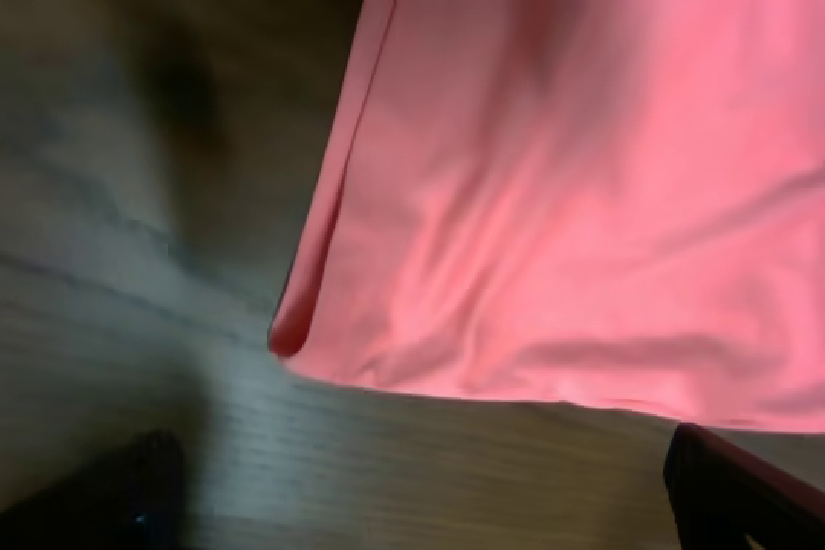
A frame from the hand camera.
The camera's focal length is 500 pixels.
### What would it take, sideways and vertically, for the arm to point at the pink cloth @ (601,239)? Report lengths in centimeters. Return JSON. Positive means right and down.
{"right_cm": 7.2, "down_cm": 0.0}

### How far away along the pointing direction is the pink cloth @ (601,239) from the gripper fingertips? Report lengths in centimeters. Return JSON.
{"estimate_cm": 10.8}

